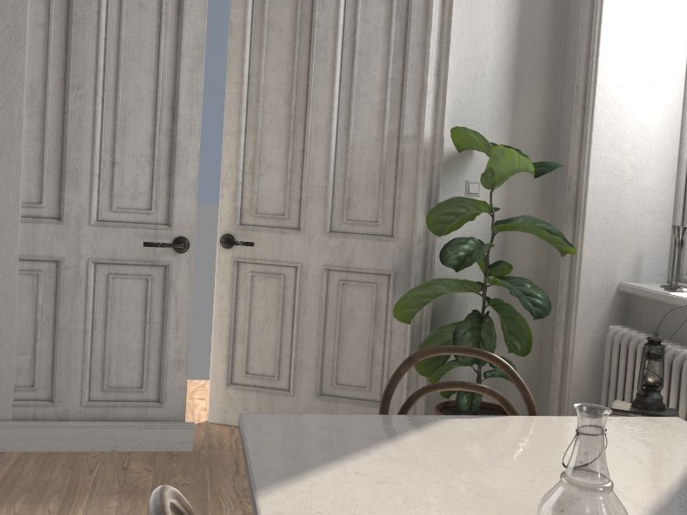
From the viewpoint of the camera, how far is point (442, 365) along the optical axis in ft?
12.8

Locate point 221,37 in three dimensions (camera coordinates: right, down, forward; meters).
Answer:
(-6.75, -12.13, 42.28)

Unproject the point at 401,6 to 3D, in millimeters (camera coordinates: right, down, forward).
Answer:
(289, -1253, 3816)

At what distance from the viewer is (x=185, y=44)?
11.7 ft

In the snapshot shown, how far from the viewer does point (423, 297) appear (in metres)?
3.65

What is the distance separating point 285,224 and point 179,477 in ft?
4.45

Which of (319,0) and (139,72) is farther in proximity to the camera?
(319,0)

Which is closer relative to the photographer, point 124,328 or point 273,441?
point 273,441

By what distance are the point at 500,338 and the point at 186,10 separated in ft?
7.37

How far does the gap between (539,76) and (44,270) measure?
2597mm

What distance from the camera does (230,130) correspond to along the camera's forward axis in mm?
4031

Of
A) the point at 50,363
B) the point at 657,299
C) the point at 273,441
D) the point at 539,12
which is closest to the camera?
the point at 273,441

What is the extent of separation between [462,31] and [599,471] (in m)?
3.05

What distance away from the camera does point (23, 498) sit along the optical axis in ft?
10.1

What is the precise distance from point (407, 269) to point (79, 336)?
5.28ft

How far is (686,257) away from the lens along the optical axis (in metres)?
3.65

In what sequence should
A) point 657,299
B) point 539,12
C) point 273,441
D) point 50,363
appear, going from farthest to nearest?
point 539,12 > point 50,363 > point 657,299 > point 273,441

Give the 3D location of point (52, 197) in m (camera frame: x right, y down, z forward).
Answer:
(-1.34, -0.28, 3.55)

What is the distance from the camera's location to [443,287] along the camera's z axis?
142 inches

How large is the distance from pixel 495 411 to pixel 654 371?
1163 millimetres

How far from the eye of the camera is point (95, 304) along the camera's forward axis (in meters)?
3.63

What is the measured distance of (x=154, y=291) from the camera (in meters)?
3.68

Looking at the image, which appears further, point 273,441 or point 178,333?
point 178,333
